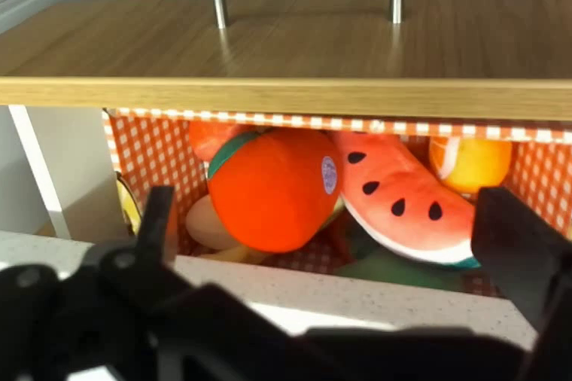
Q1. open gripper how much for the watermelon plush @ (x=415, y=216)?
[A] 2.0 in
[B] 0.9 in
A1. A

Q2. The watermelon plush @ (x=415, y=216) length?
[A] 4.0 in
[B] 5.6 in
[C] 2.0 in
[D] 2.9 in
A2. A

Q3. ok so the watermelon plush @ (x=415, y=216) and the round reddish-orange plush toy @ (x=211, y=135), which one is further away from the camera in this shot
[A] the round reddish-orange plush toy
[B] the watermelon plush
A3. A

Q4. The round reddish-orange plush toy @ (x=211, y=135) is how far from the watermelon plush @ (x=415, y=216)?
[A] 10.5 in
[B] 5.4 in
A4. B

